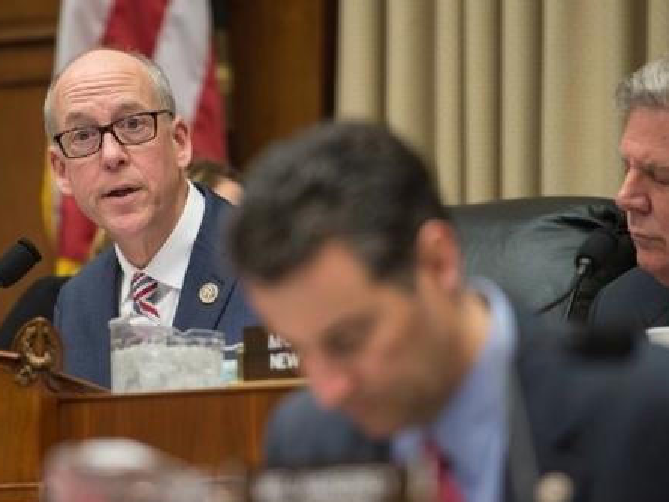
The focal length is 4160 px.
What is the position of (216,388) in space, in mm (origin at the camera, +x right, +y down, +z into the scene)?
(-212, 246, 7459)

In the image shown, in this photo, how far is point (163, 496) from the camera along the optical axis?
13.3 feet

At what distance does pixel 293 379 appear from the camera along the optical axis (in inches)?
291

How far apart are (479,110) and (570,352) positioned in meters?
6.63

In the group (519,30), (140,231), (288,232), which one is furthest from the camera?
(519,30)

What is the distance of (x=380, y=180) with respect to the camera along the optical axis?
4720mm

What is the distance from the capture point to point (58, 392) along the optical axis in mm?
7813

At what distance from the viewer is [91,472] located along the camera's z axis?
412 centimetres

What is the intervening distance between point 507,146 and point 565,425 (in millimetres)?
6450

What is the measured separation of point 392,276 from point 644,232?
12.4ft

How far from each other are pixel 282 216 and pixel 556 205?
183 inches

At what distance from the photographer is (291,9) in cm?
1205

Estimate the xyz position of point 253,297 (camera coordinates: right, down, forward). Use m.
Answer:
(-0.09, 0.05, 4.74)

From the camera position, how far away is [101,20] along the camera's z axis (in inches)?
472

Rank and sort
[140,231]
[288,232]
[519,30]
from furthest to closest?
[519,30]
[140,231]
[288,232]

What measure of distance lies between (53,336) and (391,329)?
325cm

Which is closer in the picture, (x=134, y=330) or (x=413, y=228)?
(x=413, y=228)

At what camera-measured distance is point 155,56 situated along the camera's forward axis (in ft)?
39.3

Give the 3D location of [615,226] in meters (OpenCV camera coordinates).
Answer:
(0.62, -0.05, 9.16)

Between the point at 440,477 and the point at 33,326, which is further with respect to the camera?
the point at 33,326

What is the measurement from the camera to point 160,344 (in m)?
7.97

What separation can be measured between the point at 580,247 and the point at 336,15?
11.6 ft

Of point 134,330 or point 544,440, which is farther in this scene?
point 134,330
